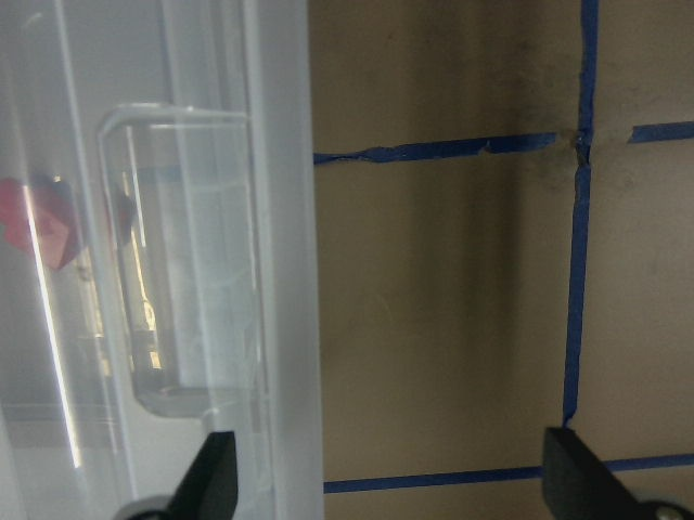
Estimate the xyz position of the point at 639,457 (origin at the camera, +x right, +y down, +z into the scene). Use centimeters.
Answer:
(21.1, 14.9, 36.8)

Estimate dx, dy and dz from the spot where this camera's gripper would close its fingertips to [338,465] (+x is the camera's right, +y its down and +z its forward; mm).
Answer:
(-22, 93, 207)

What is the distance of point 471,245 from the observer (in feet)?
1.057

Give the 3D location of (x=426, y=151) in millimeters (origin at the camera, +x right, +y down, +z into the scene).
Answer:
(45, -64, 306)

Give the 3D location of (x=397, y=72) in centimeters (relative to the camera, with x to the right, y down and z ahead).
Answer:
(2.6, -10.8, 29.3)

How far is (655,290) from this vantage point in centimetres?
33.2

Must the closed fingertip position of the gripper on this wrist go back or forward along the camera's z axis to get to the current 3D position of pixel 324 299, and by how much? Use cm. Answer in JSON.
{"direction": "forward", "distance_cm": 17.2}

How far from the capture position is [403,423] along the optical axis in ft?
1.173

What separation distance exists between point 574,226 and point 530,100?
3.34 inches

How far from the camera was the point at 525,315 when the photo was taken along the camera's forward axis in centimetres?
33.6

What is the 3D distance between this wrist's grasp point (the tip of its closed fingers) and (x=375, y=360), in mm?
185

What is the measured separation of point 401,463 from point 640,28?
322 millimetres

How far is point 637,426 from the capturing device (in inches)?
14.19

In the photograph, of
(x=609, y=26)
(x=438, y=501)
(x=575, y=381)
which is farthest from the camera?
(x=438, y=501)

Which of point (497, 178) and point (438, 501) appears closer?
point (497, 178)

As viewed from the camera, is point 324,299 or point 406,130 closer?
point 406,130

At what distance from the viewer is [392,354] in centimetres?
34.3

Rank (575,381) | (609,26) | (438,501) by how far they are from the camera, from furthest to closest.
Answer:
(438,501) → (575,381) → (609,26)

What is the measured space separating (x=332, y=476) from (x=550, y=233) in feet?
0.760

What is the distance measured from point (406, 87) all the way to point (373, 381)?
19.5 cm

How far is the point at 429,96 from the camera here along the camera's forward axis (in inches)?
11.70

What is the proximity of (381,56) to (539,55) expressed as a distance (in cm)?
9.2

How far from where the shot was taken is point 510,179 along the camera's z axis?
0.311 meters

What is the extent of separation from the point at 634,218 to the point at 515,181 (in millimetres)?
82

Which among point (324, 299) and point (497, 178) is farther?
point (324, 299)

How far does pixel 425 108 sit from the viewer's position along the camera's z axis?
0.299 m

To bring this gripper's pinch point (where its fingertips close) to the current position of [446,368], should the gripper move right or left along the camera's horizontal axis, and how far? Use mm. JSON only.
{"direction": "right", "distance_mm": 53}
